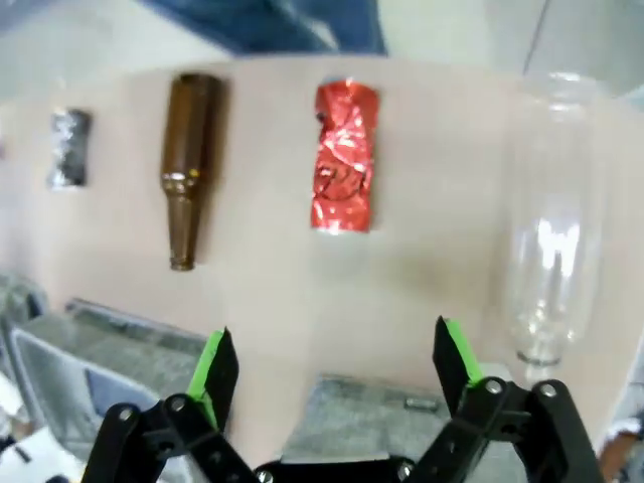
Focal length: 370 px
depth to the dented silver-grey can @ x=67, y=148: 37.0 cm
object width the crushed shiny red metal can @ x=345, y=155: 4.5 cm
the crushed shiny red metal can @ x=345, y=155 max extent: 12.1 cm
